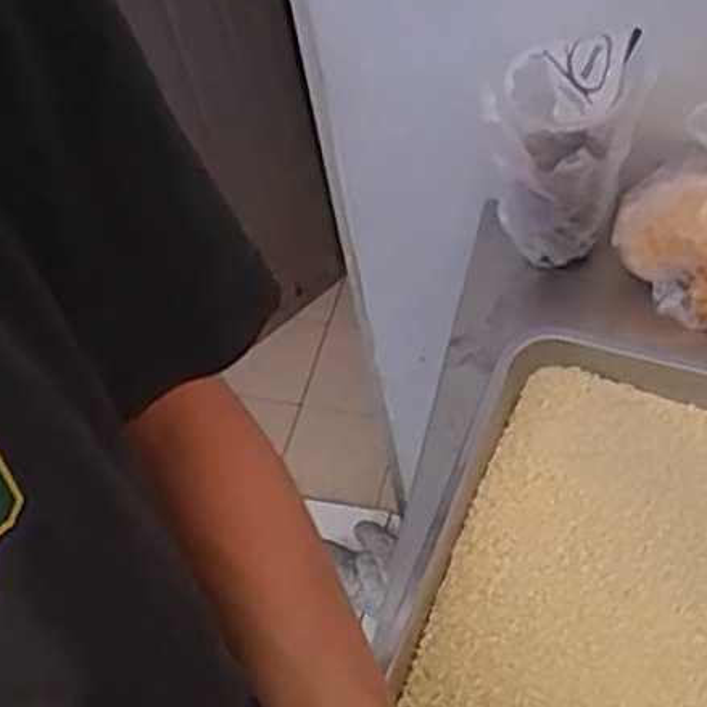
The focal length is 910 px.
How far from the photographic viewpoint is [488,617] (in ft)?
1.84

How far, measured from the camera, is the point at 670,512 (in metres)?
0.59

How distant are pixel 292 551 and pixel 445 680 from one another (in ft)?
0.67

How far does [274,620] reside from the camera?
1.288 feet

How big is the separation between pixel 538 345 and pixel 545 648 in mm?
234

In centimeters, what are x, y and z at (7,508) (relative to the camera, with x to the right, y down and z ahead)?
(-9.7, 4.6, 26.7)

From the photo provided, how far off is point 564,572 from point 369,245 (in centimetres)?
50.4

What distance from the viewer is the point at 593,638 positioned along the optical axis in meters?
0.54

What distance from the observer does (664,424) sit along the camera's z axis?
0.65m

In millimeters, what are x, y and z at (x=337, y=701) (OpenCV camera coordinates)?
(-7, 157, 391)

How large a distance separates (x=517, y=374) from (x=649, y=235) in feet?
0.48

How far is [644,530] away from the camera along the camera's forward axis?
0.59 meters

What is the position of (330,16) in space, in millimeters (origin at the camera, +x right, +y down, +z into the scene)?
(-11, -263, 833)

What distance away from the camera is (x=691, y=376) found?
652mm

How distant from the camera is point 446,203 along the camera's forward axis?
900 mm

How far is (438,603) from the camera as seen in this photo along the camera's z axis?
57.6cm

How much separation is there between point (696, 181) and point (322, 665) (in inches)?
18.62
